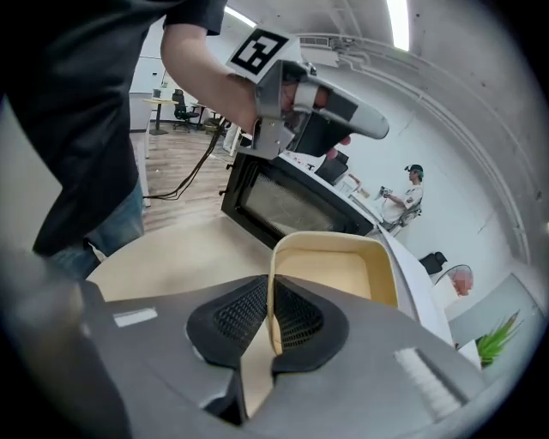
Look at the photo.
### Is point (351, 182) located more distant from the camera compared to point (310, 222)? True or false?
True.

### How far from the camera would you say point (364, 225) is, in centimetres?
About 23.4 cm.

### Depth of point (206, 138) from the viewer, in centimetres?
About 293.4 cm.

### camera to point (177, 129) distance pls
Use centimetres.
About 268.4 cm.

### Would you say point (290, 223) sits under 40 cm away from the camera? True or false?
True.

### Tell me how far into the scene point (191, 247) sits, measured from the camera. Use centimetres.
About 31.2 cm.

